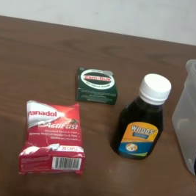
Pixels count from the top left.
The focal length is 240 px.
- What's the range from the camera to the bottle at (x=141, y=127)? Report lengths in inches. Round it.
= 10
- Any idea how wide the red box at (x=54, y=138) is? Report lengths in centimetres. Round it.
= 6
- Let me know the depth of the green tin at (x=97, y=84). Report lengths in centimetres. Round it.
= 37
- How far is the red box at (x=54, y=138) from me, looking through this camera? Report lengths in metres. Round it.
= 0.26
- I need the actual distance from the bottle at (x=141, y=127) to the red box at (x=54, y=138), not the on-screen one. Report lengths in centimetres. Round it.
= 10
